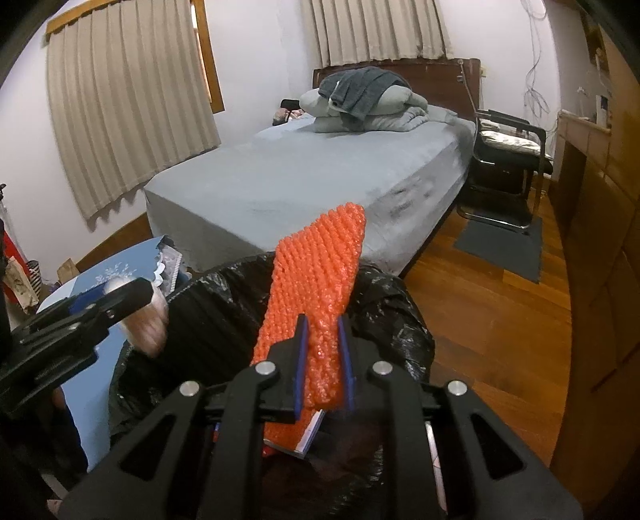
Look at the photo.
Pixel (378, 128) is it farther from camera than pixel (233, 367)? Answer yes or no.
yes
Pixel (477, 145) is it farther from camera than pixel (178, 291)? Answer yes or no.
yes
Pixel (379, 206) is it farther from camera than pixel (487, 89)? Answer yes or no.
no
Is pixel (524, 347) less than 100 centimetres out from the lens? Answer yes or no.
yes
